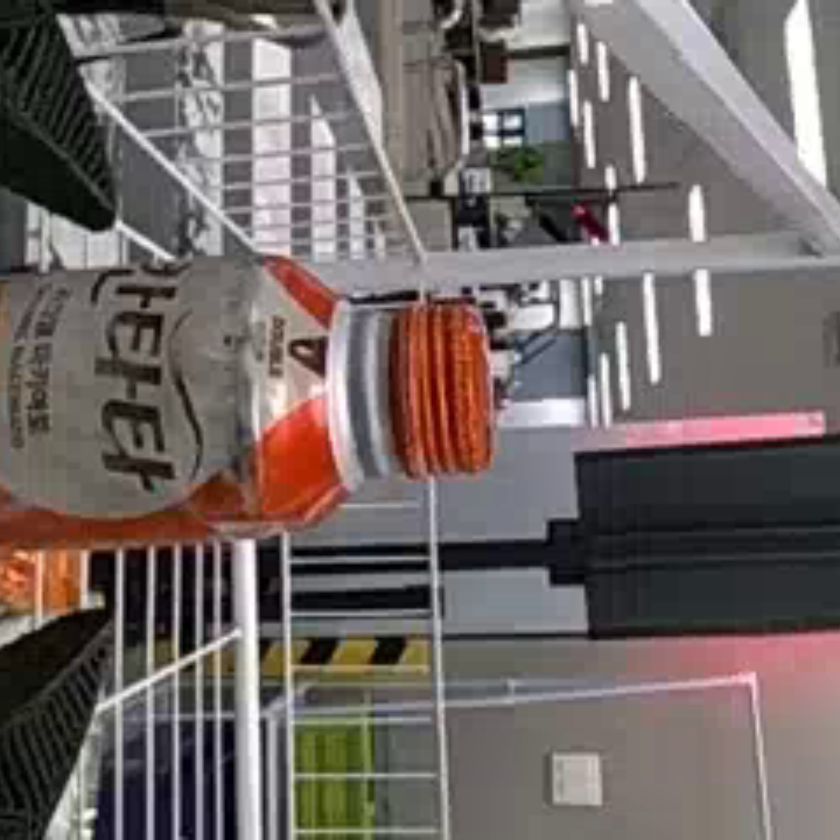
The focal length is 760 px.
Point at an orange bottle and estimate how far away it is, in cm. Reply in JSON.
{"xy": [145, 404], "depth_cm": 14.4}
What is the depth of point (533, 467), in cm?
211.9
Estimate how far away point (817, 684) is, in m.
1.887
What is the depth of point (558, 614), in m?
2.010
